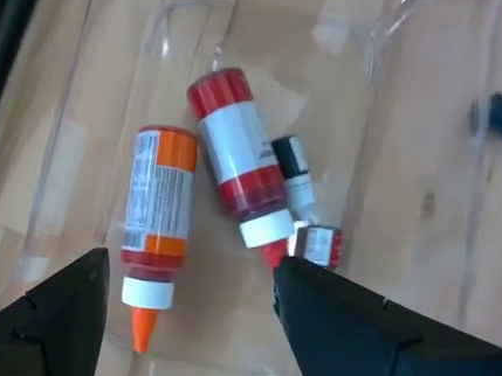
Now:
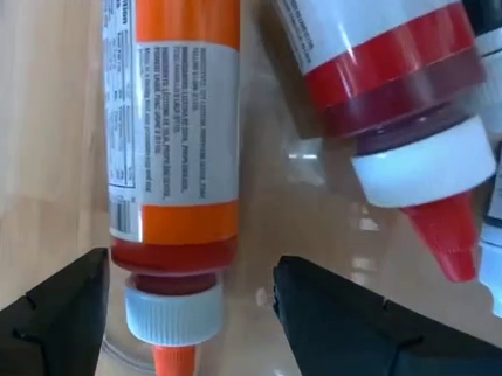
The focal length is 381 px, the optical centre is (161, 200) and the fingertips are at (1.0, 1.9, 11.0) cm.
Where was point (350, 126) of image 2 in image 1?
[238, 207]
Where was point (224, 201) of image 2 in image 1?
[183, 238]
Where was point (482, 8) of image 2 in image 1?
[287, 168]
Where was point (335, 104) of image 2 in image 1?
[232, 197]
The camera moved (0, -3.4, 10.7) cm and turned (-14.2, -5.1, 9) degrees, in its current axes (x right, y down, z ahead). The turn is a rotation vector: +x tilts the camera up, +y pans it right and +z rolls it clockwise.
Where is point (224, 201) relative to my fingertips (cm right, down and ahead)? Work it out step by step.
Same point in image 1: (183, 238)
Lens distortion: small
Without the rotation = (183, 238) rotated by (14.2, 5.1, -9) degrees = (216, 137)
Parallax in y = 137 - 201 = -64 px
Pixels from centre = 137 - 200 = -63 px
Depth = (focal length * move down - pixels from centre * move ahead) / parallax = (381 * (-3.4) - (-63) * 10.7) / (-64) = (-1295.4 - (-674.1)) / (-64) = -621.3 / (-64) = 9.7 cm
Right of the camera = (x - centre x) * depth / focal length = (224 - 161) * 9.7 / 381 = 1.6 cm
Down from the camera = (y - centre y) * depth / focal length = (201 - 200) * 9.7 / 381 = 0.0 cm
From the fingertips = (right, down, depth) - fingertips = (1.6, 0.0, 9.7) - (1.0, 1.9, 11.0) = (0.6, -1.9, -1.3) cm
Between the fingers? no
